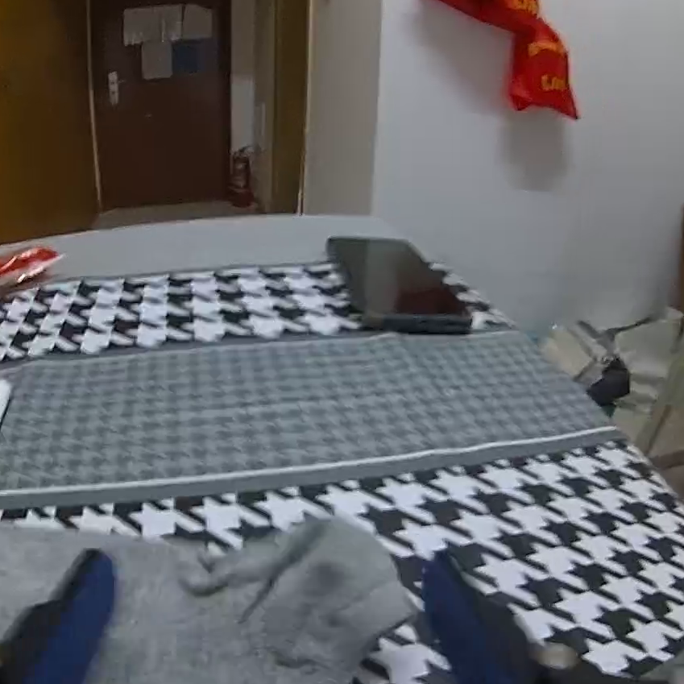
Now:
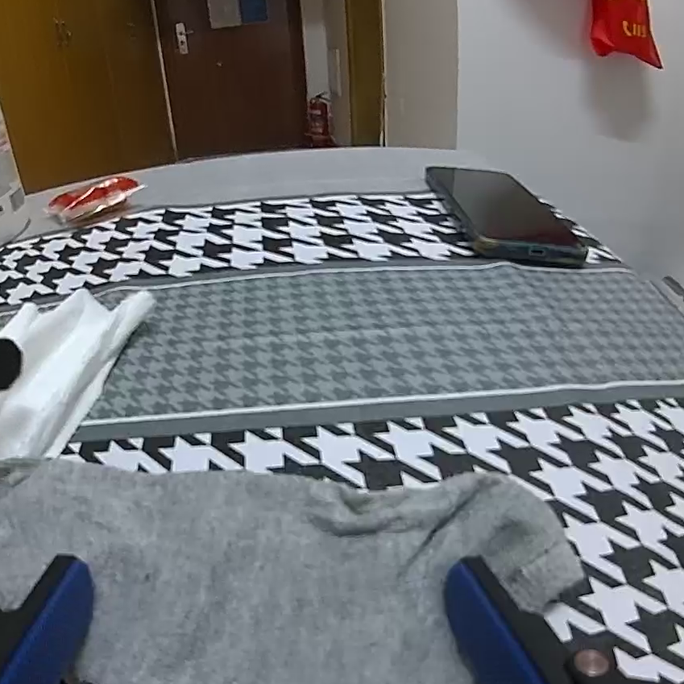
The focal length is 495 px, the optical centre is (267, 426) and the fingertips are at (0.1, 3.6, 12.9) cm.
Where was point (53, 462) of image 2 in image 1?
out of view
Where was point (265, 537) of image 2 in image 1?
[140, 597]
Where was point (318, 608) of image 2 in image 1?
[175, 657]
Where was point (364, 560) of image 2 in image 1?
[212, 612]
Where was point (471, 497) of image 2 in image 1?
[304, 548]
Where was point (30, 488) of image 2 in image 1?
out of view
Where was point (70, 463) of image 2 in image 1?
out of view
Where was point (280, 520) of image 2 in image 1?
[153, 582]
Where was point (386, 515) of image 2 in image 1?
[226, 571]
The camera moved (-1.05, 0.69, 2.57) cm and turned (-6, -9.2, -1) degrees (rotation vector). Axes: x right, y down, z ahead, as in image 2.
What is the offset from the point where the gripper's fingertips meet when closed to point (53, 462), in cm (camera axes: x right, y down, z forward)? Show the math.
Match in image 1: out of view, so can't triangulate
Depth by eye ≈ 14.7 cm
Right of the camera ≈ -6.8 cm
Down from the camera ≈ 1.1 cm
Offset = (right, down, depth) - fingertips = (-6.8, 1.1, 14.7) - (0.1, 3.6, 12.9) = (-6.9, -2.5, 1.8) cm
Between the fingers? no
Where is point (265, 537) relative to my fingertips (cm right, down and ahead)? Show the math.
Match in image 1: (140, 597)
Lens distortion: too large to triangulate
Depth by eye ≈ 12.7 cm
Right of the camera = (x - centre x) · depth / focal length = (265 - 267) · 12.7 / 495 = -0.1 cm
Down from the camera = (y - centre y) · depth / focal length = (537 - 426) · 12.7 / 495 = 2.8 cm
Offset = (right, down, depth) - fingertips = (-0.1, 2.8, 12.7) - (0.1, 3.6, 12.9) = (-0.2, -0.8, -0.2) cm
Between the fingers? yes
